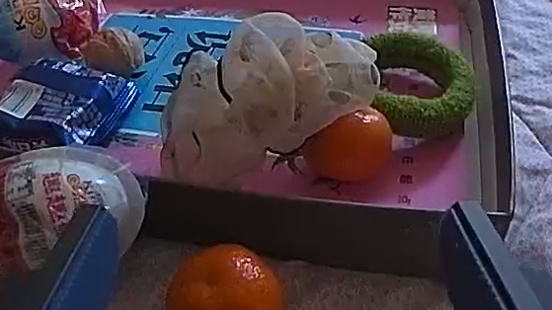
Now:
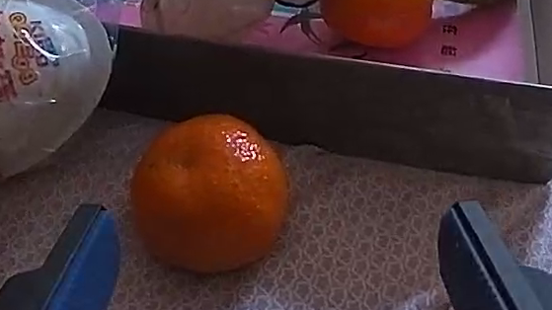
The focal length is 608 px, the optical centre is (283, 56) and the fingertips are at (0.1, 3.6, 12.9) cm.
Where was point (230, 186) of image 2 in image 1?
[240, 296]
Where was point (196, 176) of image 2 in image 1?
[215, 291]
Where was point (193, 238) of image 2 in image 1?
out of view
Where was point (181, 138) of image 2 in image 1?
[202, 263]
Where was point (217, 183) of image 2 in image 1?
[231, 294]
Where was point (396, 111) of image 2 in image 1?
[361, 235]
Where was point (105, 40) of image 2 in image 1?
[138, 190]
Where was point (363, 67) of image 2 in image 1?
[336, 205]
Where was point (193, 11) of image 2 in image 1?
[203, 162]
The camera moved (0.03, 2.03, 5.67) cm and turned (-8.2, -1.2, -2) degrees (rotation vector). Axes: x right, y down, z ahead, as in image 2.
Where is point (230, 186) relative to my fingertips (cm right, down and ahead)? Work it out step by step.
Match in image 1: (240, 296)
Lens distortion: too large to triangulate
Depth ~ 13.9 cm
Right of the camera = (x - centre x) * depth / focal length = (230 - 283) * 13.9 / 608 = -1.2 cm
Down from the camera = (y - centre y) * depth / focal length = (186 - 56) * 13.9 / 608 = 3.0 cm
From the fingertips = (right, down, depth) - fingertips = (-1.2, 3.0, 13.9) - (0.1, 3.6, 12.9) = (-1.3, -0.6, 1.0) cm
Between the fingers? maybe
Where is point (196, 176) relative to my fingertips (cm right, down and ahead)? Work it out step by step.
Match in image 1: (215, 291)
Lens distortion: too large to triangulate
Depth ~ 14.0 cm
Right of the camera = (x - centre x) * depth / focal length = (196 - 283) * 14.0 / 608 = -2.0 cm
Down from the camera = (y - centre y) * depth / focal length = (176 - 56) * 14.0 / 608 = 2.8 cm
From the fingertips = (right, down, depth) - fingertips = (-2.0, 2.8, 14.0) - (0.1, 3.6, 12.9) = (-2.1, -0.8, 1.1) cm
Between the fingers? maybe
